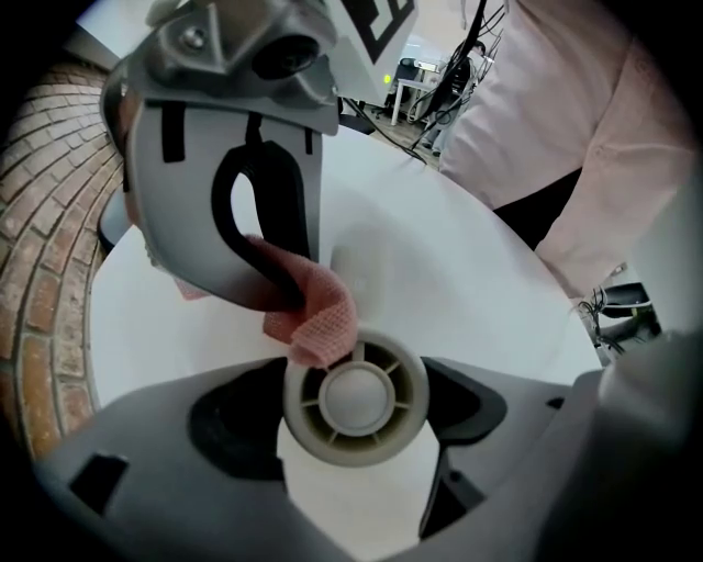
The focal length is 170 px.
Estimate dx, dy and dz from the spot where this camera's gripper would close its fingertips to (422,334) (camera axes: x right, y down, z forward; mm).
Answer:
(44, -12, 3)

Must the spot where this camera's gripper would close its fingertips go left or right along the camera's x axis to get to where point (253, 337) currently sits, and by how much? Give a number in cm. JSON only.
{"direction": "left", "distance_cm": 8.0}

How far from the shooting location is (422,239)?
5.77 inches

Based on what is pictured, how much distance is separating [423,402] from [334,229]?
142 millimetres

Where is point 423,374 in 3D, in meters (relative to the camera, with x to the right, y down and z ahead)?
(0.037, 0.050, 0.074)

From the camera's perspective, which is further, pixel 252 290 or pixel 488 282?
pixel 488 282

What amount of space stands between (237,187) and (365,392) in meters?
0.249

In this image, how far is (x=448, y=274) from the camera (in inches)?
5.26

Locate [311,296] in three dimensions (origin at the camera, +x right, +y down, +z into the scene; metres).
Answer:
(-0.020, 0.009, 0.080)

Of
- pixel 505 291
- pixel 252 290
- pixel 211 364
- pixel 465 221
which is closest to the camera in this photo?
pixel 252 290

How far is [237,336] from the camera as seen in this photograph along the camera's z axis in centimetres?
10.6

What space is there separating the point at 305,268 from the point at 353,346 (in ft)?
0.150

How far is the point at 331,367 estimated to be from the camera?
0.075 meters

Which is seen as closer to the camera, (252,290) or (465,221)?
(252,290)

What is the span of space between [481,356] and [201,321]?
23.2 cm

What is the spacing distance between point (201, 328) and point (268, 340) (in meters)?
0.064

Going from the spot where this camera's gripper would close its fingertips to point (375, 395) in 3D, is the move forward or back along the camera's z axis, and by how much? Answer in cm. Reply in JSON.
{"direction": "back", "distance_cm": 4.0}

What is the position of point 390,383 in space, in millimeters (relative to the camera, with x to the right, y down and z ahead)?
(19, 53, 73)

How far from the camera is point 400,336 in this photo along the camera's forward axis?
0.368 ft

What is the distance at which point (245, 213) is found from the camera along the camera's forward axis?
0.151 meters

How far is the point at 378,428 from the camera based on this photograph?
6.4cm

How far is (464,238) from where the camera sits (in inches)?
5.96

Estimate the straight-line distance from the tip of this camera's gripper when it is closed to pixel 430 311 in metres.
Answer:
0.060

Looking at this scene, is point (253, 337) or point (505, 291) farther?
point (505, 291)

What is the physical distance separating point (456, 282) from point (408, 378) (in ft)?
0.318

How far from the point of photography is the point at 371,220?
0.153 metres

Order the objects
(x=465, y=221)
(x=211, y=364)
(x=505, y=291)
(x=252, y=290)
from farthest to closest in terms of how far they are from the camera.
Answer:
1. (x=465, y=221)
2. (x=505, y=291)
3. (x=211, y=364)
4. (x=252, y=290)
